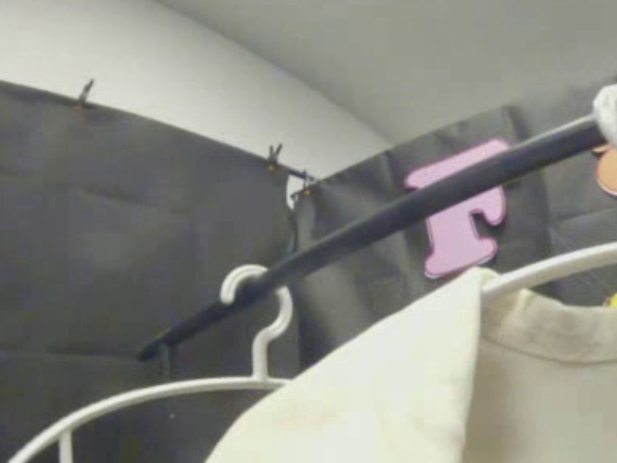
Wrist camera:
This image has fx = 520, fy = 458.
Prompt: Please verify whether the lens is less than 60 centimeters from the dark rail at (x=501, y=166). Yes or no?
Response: Yes.

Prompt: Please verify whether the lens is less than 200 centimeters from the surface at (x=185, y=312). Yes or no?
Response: Yes.

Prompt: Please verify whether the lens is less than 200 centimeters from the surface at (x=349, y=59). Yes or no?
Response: No.

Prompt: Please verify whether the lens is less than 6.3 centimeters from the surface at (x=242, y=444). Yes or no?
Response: No.

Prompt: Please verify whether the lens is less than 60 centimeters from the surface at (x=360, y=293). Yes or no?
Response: No.

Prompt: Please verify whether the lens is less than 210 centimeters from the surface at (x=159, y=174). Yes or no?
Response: Yes.

